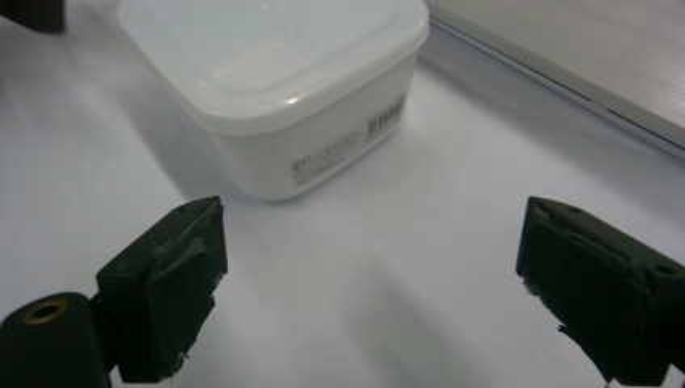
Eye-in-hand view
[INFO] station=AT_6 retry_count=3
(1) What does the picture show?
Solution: It shows a white lidded container on a pale surface, seen from just behind a pair of dark gripper fingers.
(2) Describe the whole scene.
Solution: A white lidded plastic container with a printed label sits on a pale, smooth surface. Two dark, worn gripper fingers reach in from the lower left and right. A flat, light grey object or panel edge is visible at the upper right.
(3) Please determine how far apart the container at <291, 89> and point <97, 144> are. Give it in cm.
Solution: 14.5 cm
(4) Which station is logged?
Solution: AT_6
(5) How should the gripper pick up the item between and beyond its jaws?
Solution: Center the jaws around its sides and squeeze gently, since it looks like thin plastic.
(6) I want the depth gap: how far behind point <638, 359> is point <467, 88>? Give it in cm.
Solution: 15.6 cm
